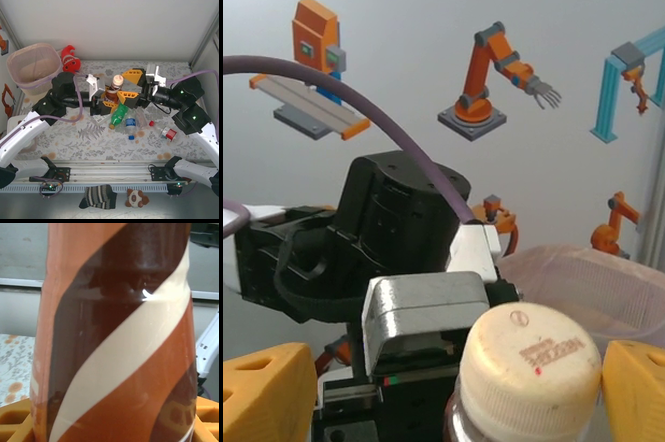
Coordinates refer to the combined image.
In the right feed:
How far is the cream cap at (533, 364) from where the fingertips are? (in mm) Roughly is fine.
16

